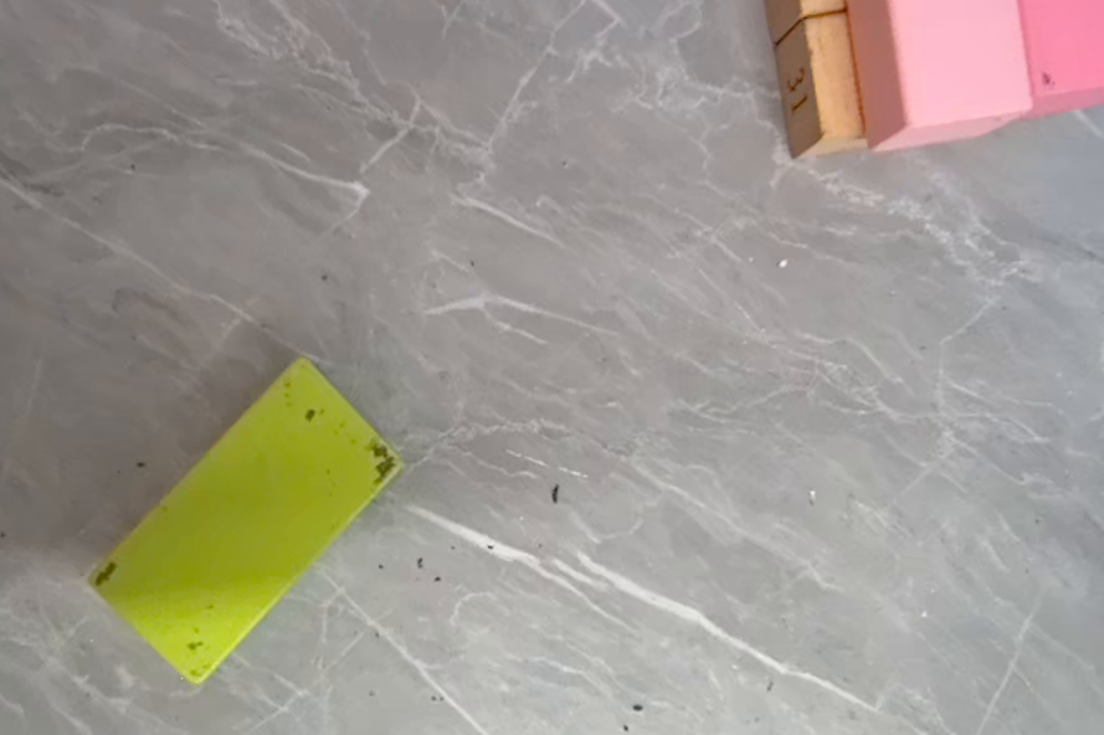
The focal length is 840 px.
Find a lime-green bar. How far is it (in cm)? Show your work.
Location: (245, 514)
Opposite edges: (140, 635), (355, 409)
Size in pixels = √((355 − 140)² + (635 − 409)²) = 312 px
Physical size ≈ 6.0 cm
Depth = focal length × physical size ÷ size in pixels = 840 × 6.0 ÷ 312 = 16.2 cm
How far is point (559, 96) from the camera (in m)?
0.191
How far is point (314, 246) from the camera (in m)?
0.184
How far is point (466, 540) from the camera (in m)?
0.191
